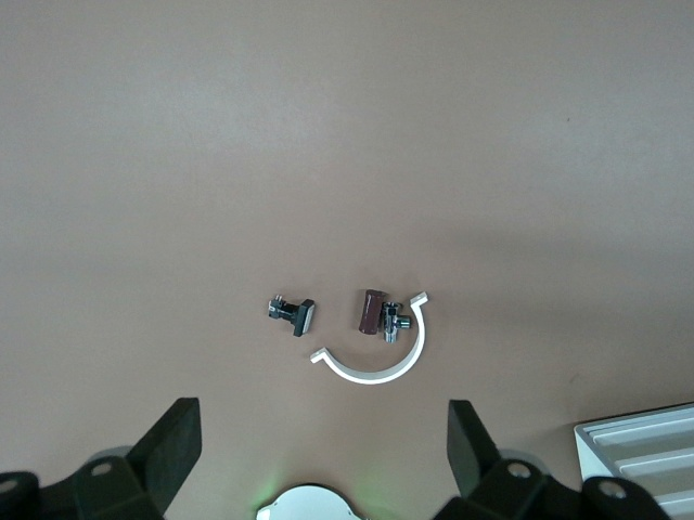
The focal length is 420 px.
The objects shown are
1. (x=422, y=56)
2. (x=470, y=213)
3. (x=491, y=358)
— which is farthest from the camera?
(x=491, y=358)

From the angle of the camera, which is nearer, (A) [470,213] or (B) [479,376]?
(A) [470,213]

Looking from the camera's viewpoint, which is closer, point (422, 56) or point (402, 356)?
point (422, 56)

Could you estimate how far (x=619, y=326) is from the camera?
2.042 feet

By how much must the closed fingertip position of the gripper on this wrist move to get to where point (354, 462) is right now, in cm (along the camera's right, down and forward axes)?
(1.6, 26.7, 53.3)

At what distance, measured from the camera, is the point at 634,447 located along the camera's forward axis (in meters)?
0.640

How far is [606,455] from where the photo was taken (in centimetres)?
58.4

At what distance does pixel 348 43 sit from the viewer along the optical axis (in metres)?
0.551

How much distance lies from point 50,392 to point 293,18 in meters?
0.699

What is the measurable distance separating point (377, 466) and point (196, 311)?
15.36 inches

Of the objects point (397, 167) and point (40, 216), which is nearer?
point (397, 167)

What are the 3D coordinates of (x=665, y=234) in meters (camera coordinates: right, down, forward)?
(0.445, -0.043, 0.588)

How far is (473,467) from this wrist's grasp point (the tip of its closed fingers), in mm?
64

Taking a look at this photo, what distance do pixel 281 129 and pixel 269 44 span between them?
109mm

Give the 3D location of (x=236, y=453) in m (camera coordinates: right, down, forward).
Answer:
(-0.191, 0.318, 0.703)

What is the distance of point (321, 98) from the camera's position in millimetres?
569

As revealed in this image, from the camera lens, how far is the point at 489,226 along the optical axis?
1.962ft

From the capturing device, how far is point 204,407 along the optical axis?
0.687 metres

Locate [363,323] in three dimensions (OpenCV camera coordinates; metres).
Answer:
(0.020, 0.086, 0.616)

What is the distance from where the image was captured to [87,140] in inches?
23.46

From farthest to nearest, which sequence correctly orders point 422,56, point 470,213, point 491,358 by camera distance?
point 491,358, point 470,213, point 422,56

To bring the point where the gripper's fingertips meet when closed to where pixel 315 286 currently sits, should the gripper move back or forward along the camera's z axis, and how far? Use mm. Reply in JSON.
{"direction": "forward", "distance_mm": 467}

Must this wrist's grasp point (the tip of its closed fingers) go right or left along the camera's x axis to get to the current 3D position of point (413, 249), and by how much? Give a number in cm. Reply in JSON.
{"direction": "right", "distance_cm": 10.2}

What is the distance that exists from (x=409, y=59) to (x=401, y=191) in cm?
17.3

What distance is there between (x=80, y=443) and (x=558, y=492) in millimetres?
836

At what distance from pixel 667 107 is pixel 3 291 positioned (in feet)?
3.284

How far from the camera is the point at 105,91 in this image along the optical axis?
579 mm
